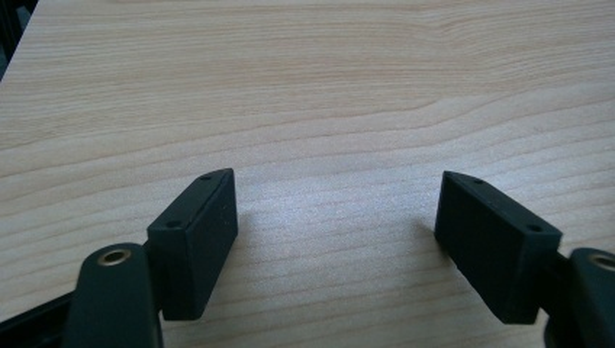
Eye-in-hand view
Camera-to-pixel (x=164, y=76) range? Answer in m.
0.143 meters.
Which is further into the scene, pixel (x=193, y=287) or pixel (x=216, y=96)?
Pixel (x=216, y=96).
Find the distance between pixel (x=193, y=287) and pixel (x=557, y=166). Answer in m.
0.137 meters.
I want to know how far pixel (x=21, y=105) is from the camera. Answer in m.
0.134 meters.
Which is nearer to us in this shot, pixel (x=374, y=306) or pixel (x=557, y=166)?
Pixel (x=374, y=306).
